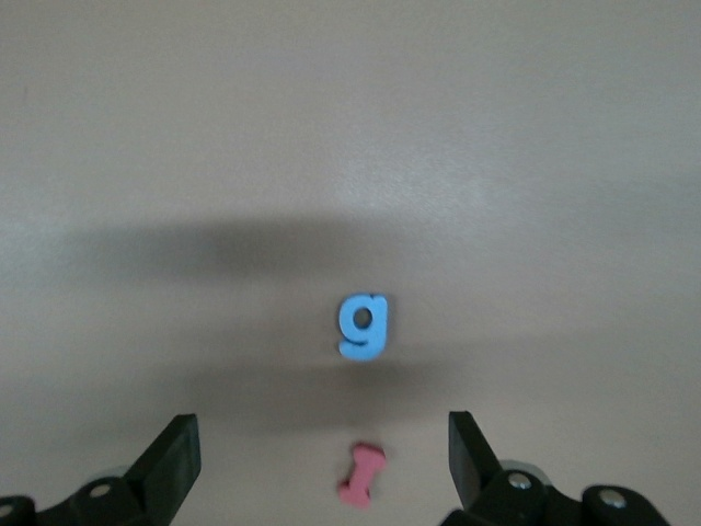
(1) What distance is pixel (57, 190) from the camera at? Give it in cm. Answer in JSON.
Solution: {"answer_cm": 21.1}
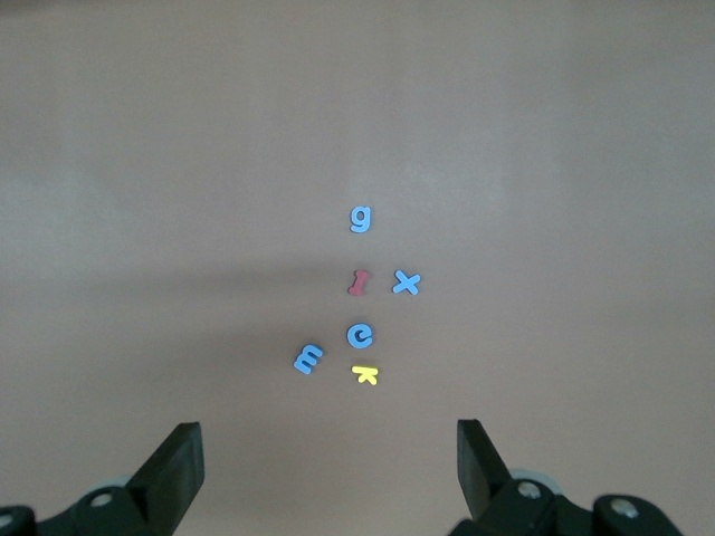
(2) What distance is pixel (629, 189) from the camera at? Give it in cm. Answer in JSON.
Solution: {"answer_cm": 54.6}
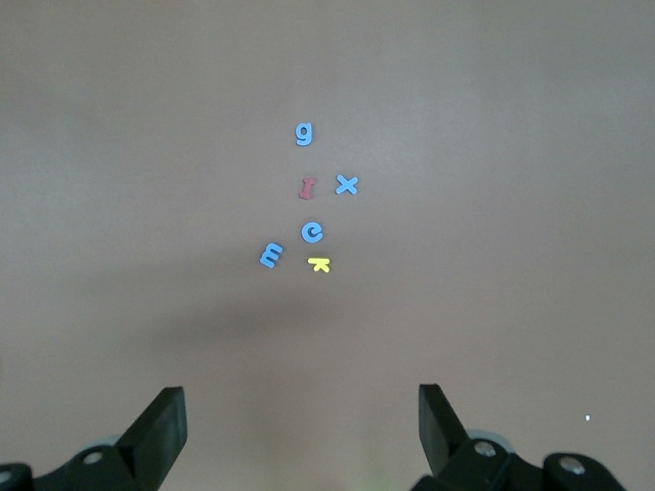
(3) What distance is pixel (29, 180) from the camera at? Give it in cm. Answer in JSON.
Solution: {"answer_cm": 60.4}
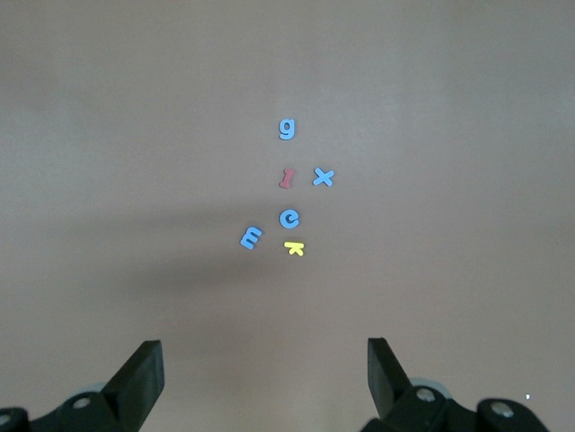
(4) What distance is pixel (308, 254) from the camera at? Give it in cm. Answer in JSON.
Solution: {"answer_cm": 60.5}
